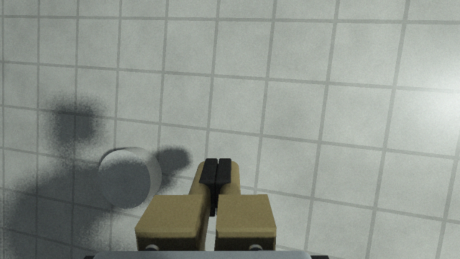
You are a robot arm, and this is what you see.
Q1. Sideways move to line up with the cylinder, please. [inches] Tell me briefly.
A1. Roughly 3.7 inches left for the cylinder.

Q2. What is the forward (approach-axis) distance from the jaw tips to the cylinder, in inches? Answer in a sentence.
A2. I'd say 2.8 inches.

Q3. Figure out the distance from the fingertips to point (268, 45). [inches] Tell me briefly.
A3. Something like 5.2 inches.

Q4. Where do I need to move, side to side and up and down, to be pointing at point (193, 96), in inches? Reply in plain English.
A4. 1.2 inches left and 1.6 inches up to line up with point (193, 96).

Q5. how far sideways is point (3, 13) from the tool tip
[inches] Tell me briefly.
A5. From here, 10.6 inches left.

